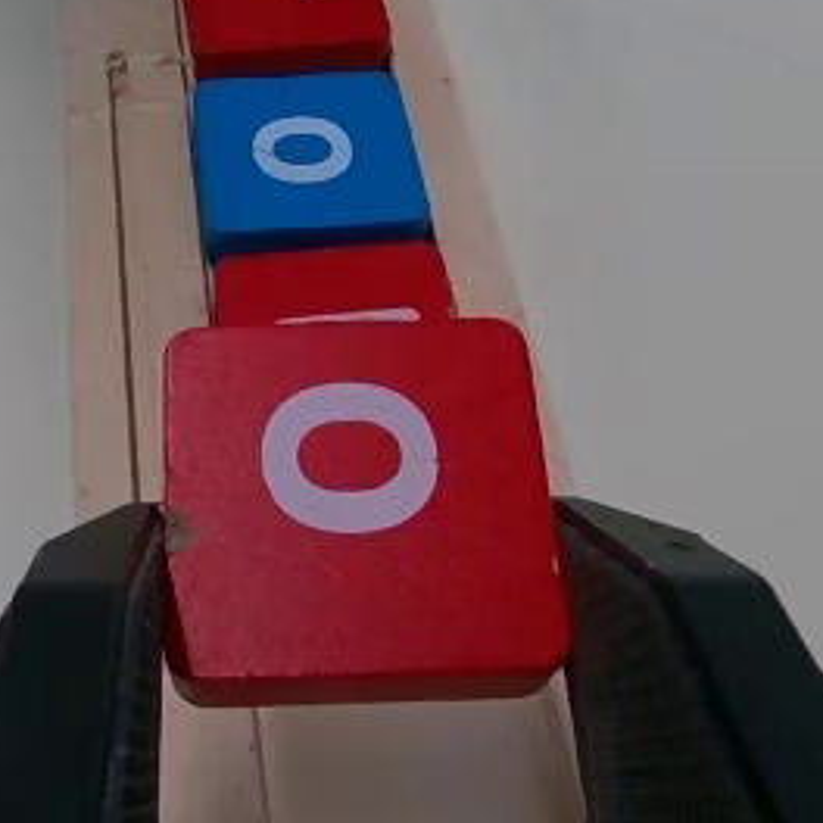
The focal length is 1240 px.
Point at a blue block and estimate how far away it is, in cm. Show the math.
Pixel: (307, 163)
Edges: (199, 171), (413, 148)
Span in pixels = √((413 - 199)² + (171 - 148)²) = 215 px
True span ≈ 3.1 cm
Depth = focal length · true span / span in pixels = 1240 · 3.1 / 215 = 17.9 cm
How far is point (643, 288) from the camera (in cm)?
18.0
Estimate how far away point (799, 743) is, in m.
0.066
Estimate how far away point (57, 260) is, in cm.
18.1
